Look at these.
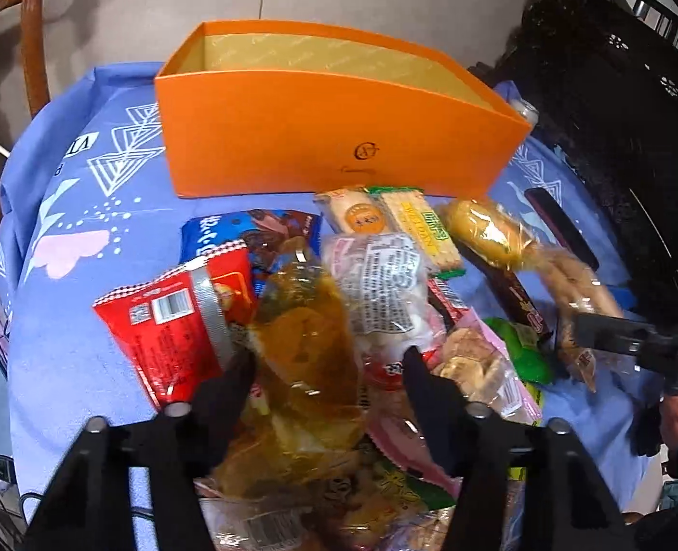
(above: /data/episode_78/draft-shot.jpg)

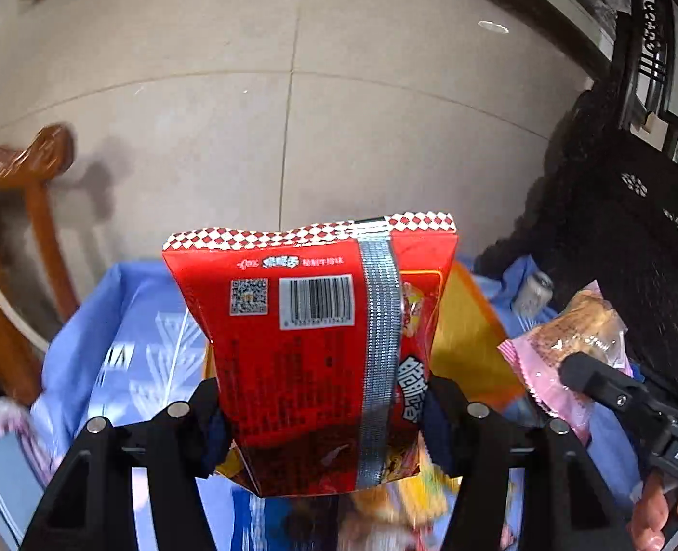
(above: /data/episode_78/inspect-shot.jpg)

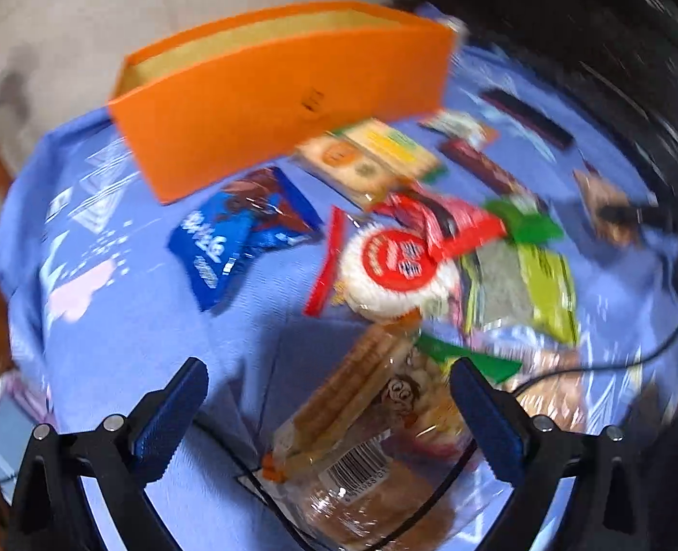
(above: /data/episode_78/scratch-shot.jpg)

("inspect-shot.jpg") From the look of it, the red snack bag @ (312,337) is 0.08 m from the camera.
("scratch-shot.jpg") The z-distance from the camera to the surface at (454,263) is 0.19 m.
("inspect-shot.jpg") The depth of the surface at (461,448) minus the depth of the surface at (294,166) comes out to -0.34 m.
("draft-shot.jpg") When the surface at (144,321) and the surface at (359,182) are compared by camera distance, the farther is the surface at (359,182).
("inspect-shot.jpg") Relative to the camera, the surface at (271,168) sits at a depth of 0.40 m.
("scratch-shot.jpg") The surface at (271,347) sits 0.18 m from the camera.
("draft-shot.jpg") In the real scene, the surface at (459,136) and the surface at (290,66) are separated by 0.25 m, point to point.
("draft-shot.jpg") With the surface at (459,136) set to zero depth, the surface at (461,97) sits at 0.09 m.
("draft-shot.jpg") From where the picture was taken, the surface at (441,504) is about 0.11 m away.
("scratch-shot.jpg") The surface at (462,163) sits 0.26 m from the camera.
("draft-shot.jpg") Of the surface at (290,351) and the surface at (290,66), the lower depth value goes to the surface at (290,351).
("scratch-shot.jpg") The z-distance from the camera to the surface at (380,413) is 0.13 m.
